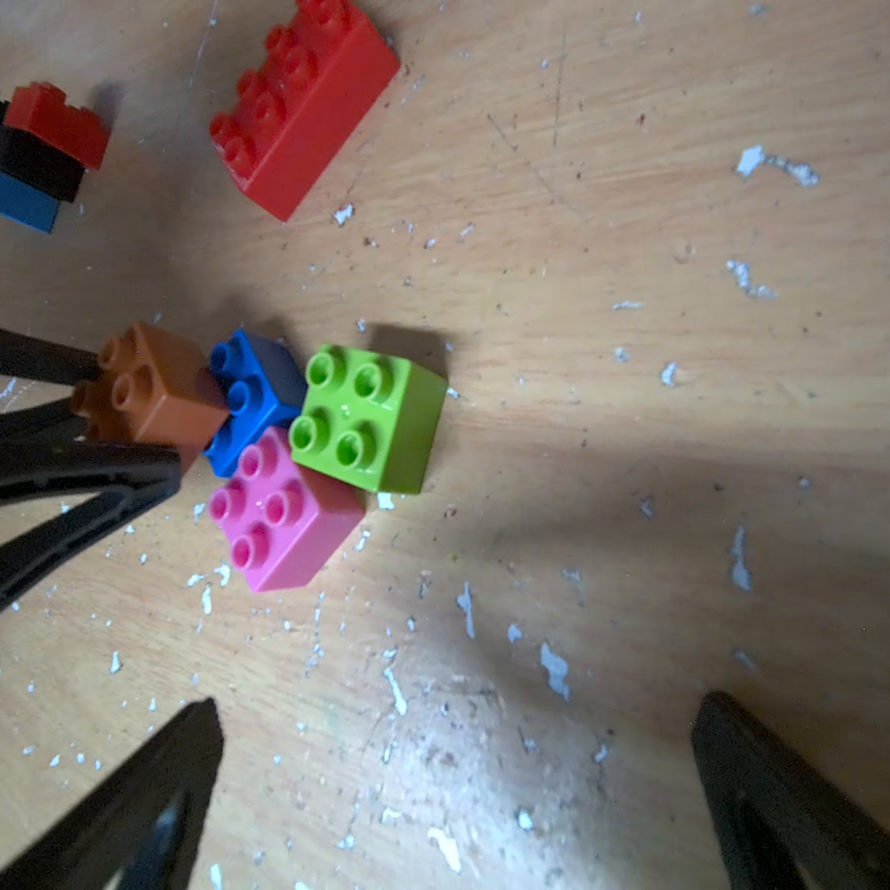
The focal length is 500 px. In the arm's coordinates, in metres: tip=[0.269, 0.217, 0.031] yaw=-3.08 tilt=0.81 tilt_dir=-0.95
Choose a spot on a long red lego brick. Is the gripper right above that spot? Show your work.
Long red lego brick: pixel (325, 76)
Going straight down, the gripper lands at: (498, 692)
Error right in the picture: about -0.047 m
Error up in the picture: about 0.163 m
Picture right, in the arm's axes = (cos(yaw), sin(yaw)) = (cos(-3.08), sin(-3.08)) = (-0.998, -0.062)
Picture up, in the arm's axes = (-sin(yaw), cos(yaw)) = (0.062, -0.998)
Move = error right * picture right + error up * picture up = -0.047 * (-0.998, -0.062) + 0.163 * (0.062, -0.998) = (0.057, -0.160) m
Goal = tip + move = (0.269, 0.217) + (0.057, -0.160) = (0.326, 0.057) m
Distance to move = sqrt(0.057^2 + (-0.160)^2) = 0.170 m
Lined up (within 0.02 m)? 0.170 >= 0.02, so no
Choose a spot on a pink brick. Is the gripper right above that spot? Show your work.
Pink brick: pixel (285, 511)
Going straight down, the gripper lands at: (498, 692)
Error right in the picture: about -0.053 m
Error up in the picture: about 0.039 m
Picture right, in the arm's axes = (cos(yaw), sin(yaw)) = (cos(-3.08), sin(-3.08)) = (-0.998, -0.062)
Picture up, in the arm's axes = (-sin(yaw), cos(yaw)) = (0.062, -0.998)
Move = error right * picture right + error up * picture up = -0.053 * (-0.998, -0.062) + 0.039 * (0.062, -0.998) = (0.055, -0.036) m
Goal = tip + move = (0.269, 0.217) + (0.055, -0.036) = (0.324, 0.181) m
Distance to move = sqrt(0.055^2 + (-0.036)^2) = 0.066 m
Lined up (within 0.02 m)? 0.066 >= 0.02, so no
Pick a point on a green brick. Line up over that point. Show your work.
Green brick: pixel (364, 431)
Going straight down, the gripper lands at: (498, 692)
Error right in the picture: about -0.027 m
Error up in the picture: about 0.057 m
Picture right, in the arm's axes = (cos(yaw), sin(yaw)) = (cos(-3.08), sin(-3.08)) = (-0.998, -0.062)
Picture up, in the arm's axes = (-sin(yaw), cos(yaw)) = (0.062, -0.998)
Move = error right * picture right + error up * picture up = -0.027 * (-0.998, -0.062) + 0.057 * (0.062, -0.998) = (0.030, -0.055) m
Goal = tip + move = (0.269, 0.217) + (0.030, -0.055) = (0.299, 0.162) m
Distance to move = sqrt(0.030^2 + (-0.055)^2) = 0.063 m
Already lined up (within 0.02 m)? 0.063 >= 0.02, so no
